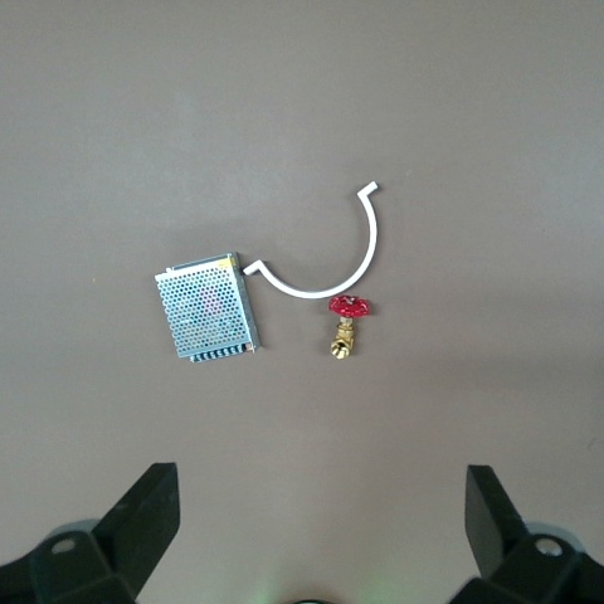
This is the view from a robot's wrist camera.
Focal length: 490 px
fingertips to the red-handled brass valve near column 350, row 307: 44 cm
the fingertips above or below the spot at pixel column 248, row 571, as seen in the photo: above
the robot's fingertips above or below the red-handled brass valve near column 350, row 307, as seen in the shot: below
